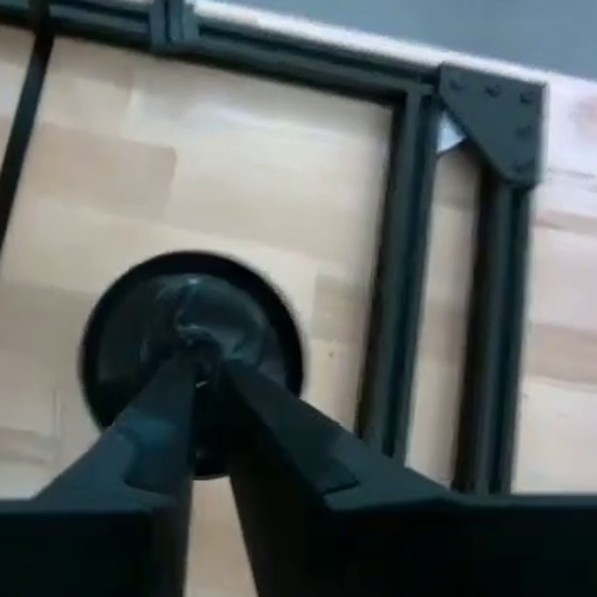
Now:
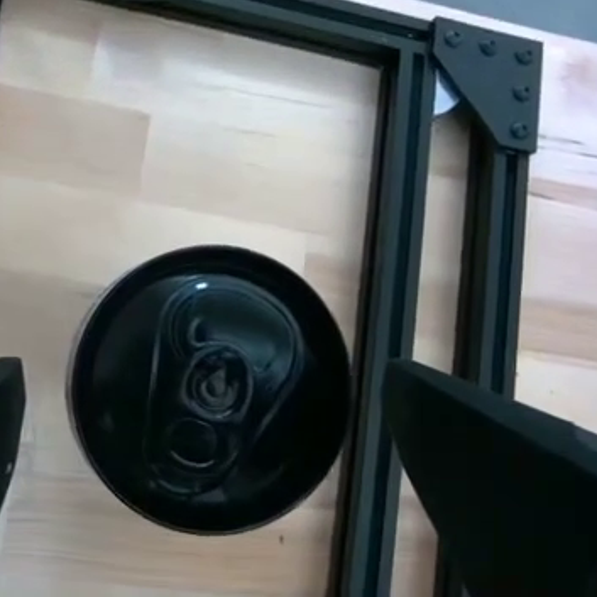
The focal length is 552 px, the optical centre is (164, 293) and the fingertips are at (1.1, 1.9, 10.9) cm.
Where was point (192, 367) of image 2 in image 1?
[175, 347]
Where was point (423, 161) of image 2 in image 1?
[428, 193]
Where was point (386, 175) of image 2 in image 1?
[393, 205]
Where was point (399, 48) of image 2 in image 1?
[407, 91]
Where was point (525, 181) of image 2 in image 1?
[529, 212]
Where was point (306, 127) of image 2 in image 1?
[319, 161]
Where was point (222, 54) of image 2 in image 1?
[242, 97]
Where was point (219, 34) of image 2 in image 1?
[239, 79]
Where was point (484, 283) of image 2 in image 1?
[489, 306]
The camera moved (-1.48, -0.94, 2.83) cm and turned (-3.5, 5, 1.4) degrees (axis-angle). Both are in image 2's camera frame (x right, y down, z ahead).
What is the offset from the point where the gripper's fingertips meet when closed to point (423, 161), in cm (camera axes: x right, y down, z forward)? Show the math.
In image 1: (428, 193)
Lens distortion: small
Corrected for the turn = (428, 193) rotated by (3.5, -5, -1.4) degrees = (371, 156)
Disparity in x = 371 − 423 = -52 px
Pixels from centre = 371 − 164 = 207 px
Depth = (focal length × move right − pixels from centre × move ahead) ÷ disparity = (552 × (-1.48) − 207 × 2.83) ÷ (-52) = (-816.96 − 585.81) ÷ (-52) = -1402.77 ÷ (-52) = 27.0 cm
Right of the camera = (x − centre x) × depth ÷ focal length = (423 − 164) × 27.0 ÷ 552 = 12.7 cm
Down from the camera = (y − centre y) × depth ÷ focal length = (161 − 293) × 27.0 ÷ 552 = -6.5 cm
Offset = (right, down, depth) − fingertips = (12.7, -6.5, 27.0) − (1.1, 1.9, 10.9) = (11.6, -8.4, 16.1) cm
If I closed now, would that point be between the fingertips? no
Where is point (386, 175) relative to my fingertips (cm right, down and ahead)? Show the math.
In image 1: (393, 205)
Lens distortion: small
Corrected for the turn = (393, 205) rotated by (3.5, -5, -1.4) degrees = (338, 168)
Disparity in x = 338 − 386 = -48 px
Pixels from centre = 338 − 164 = 174 px
Depth = (focal length × move right − pixels from centre × move ahead) ÷ disparity = (552 × (-1.48) − 174 × 2.83) ÷ (-48) = (-816.96 − 492.42) ÷ (-48) = -1309.38 ÷ (-48) = 27.3 cm
Right of the camera = (x − centre x) × depth ÷ focal length = (386 − 164) × 27.3 ÷ 552 = 11.0 cm
Down from the camera = (y − centre y) × depth ÷ focal length = (175 − 293) × 27.3 ÷ 552 = -5.8 cm
Offset = (right, down, depth) − fingertips = (11.0, -5.8, 27.3) − (1.1, 1.9, 10.9) = (9.9, -7.7, 16.4) cm
If I closed now, would that point be between the fingertips? no
